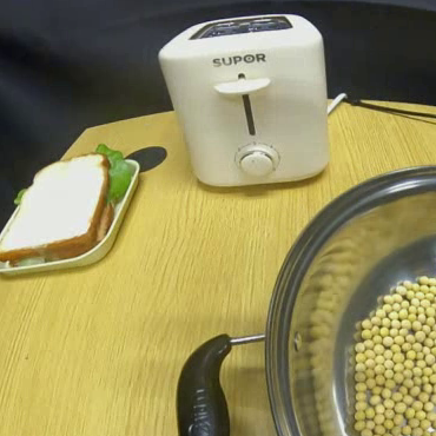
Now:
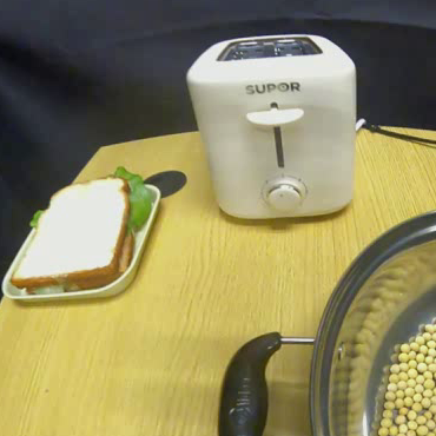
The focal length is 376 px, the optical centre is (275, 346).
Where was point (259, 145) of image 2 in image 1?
[231, 115]
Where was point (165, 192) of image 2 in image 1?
[145, 166]
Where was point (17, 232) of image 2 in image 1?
[2, 212]
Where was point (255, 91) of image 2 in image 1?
[221, 63]
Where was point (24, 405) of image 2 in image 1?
[5, 374]
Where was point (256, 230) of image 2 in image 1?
[231, 197]
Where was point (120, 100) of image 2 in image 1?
[104, 83]
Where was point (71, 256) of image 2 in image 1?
[52, 230]
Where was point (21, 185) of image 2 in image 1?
[8, 169]
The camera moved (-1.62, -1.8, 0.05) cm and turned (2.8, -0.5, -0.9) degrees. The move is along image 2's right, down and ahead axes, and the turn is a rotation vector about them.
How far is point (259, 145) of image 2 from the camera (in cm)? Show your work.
Match in image 1: (231, 115)
Lens distortion: too large to triangulate
Estimated depth ~ 23.1 cm
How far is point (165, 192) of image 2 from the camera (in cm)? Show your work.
Match in image 1: (145, 166)
Lens distortion: too large to triangulate
Estimated depth ~ 34.5 cm
